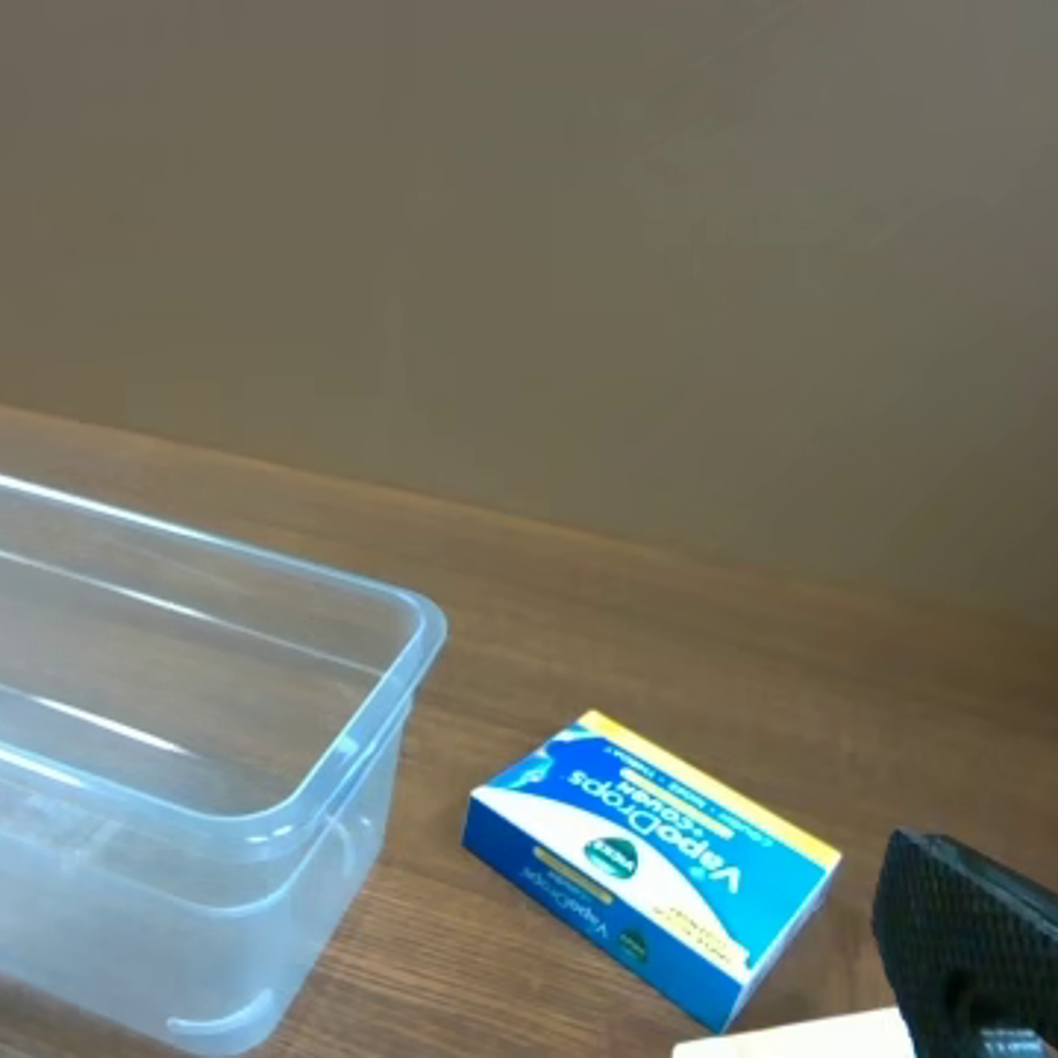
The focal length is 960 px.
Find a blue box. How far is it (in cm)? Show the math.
Position in the image: (653, 856)
Opposite edges: (528, 759), (783, 947)
Span in the image = sqrt((783 - 528)^2 + (947 - 759)^2) = 317 px
Real span ≈ 11.0 cm
Depth = focal length * real span / span in the image = 960 * 11.0 / 317 = 33.3 cm
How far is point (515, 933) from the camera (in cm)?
32.8
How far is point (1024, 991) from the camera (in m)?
0.074
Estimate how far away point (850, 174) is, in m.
0.508
